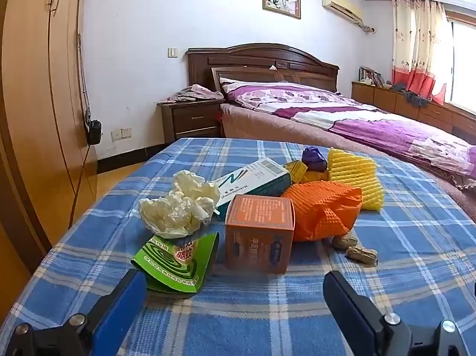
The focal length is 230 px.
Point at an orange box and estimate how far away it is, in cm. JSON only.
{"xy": [259, 237], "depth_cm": 15.4}
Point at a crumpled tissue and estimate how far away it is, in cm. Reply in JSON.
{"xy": [179, 207], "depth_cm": 19.7}
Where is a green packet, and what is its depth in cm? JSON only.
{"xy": [175, 263], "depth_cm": 17.3}
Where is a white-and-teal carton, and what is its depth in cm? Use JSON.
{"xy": [253, 181], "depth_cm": 23.7}
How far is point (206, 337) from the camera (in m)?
0.13
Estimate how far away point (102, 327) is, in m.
0.06
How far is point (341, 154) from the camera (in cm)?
26.9
